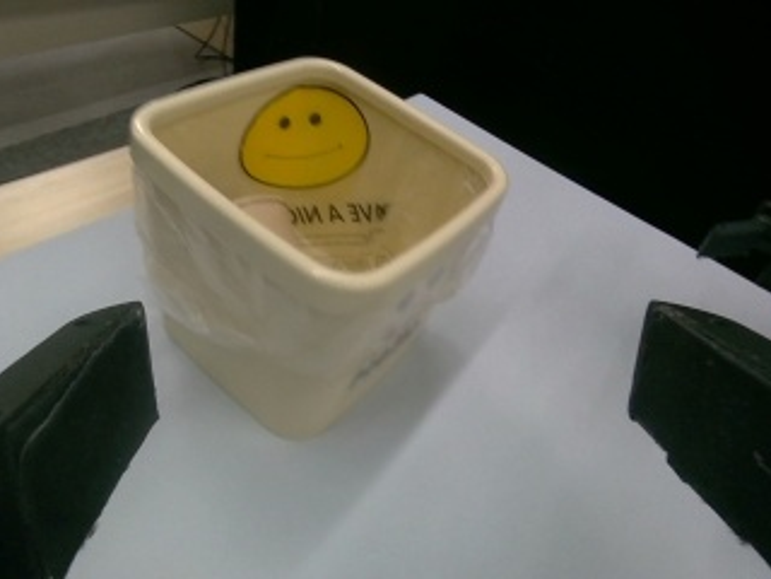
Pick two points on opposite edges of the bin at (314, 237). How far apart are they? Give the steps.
Actual size: about 20.4 cm
Opposite edges: (173, 339), (392, 94)
Size in the image = sqrt((392 - 173)^2 + (339 - 94)^2) = 329 px
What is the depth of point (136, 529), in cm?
26.2
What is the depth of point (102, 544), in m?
0.26
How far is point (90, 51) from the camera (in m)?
1.80
